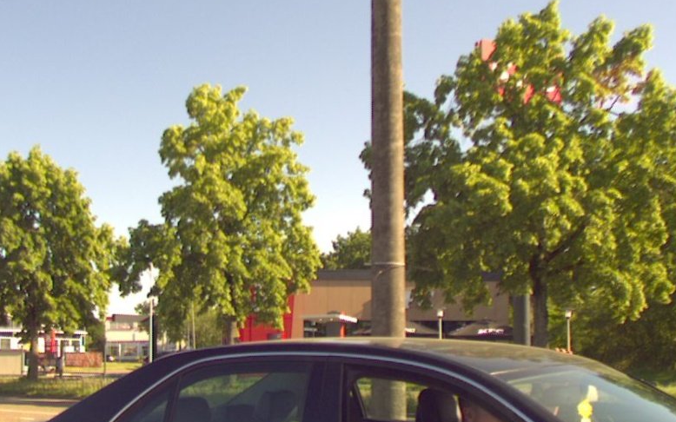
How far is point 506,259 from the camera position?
27.7 m

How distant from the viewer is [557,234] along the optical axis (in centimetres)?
2872

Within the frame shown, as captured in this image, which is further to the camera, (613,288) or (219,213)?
(219,213)

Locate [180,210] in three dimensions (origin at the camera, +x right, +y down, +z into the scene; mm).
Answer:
(-6039, -60, 32950)

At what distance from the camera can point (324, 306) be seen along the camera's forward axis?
47.1 metres

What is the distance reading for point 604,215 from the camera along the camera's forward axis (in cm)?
2411

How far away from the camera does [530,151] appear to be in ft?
84.5

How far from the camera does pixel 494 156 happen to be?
25.7m

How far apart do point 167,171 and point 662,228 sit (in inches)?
709

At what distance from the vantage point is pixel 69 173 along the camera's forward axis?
41.1 metres

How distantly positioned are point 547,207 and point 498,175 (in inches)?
96.8

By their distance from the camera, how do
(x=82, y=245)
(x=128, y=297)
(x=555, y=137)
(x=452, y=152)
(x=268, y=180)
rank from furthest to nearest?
(x=82, y=245) → (x=268, y=180) → (x=128, y=297) → (x=452, y=152) → (x=555, y=137)

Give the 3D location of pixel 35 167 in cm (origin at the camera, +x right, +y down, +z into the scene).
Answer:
(-1416, -210, 3952)

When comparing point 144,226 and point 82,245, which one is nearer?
point 144,226

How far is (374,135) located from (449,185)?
793 inches

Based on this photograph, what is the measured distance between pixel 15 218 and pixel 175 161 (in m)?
11.2

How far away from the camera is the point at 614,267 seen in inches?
1108

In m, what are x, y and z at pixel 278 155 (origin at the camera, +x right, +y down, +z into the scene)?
(-2.28, -1.94, 32.43)

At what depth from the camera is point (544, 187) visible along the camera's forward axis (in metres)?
23.6

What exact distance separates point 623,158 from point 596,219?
3702mm

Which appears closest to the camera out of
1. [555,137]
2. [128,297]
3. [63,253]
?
[555,137]

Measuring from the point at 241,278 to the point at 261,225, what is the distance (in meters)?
4.32

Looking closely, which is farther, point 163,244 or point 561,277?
point 163,244
